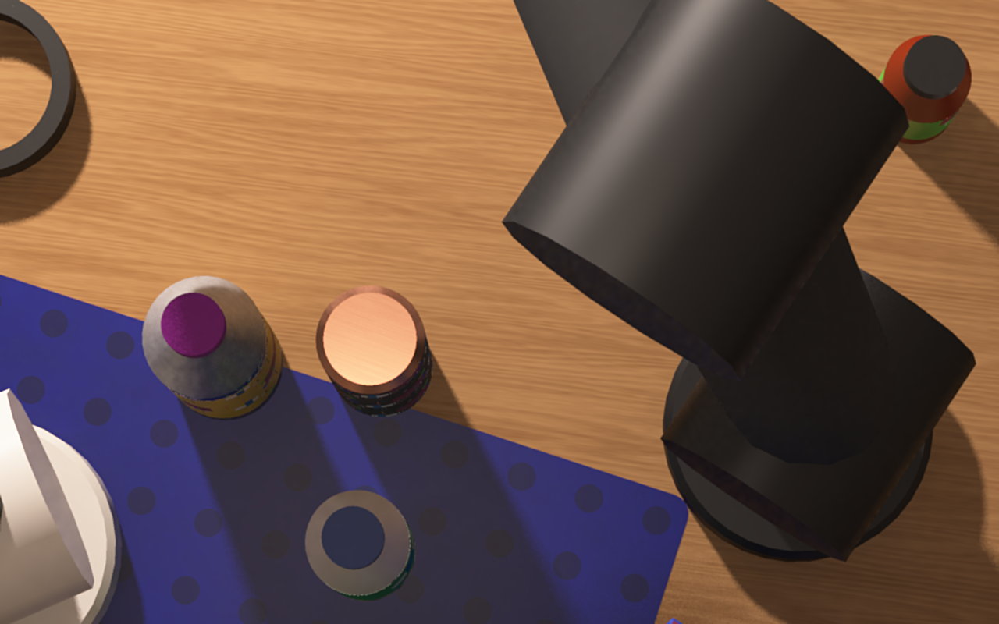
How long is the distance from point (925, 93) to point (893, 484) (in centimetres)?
20.9

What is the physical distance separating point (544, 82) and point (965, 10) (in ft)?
0.74

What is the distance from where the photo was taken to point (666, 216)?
49.85 inches

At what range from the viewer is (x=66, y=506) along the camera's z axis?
1.75 metres

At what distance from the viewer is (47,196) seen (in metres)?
1.88

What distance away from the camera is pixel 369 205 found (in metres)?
1.88

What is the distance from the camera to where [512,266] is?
1875mm

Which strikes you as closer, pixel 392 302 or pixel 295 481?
pixel 392 302

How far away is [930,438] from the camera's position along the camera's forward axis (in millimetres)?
1830

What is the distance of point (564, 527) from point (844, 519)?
0.23m

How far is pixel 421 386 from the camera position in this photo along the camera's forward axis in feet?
5.97

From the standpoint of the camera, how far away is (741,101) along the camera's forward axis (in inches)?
50.03

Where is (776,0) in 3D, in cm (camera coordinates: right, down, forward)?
(14.6, -16.4, 189.0)

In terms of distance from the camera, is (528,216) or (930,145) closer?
(528,216)

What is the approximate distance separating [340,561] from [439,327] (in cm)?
19.4

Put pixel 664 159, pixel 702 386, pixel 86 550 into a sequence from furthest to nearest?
pixel 86 550 → pixel 702 386 → pixel 664 159

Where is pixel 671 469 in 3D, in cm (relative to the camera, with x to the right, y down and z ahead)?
(8.8, 8.0, 183.5)
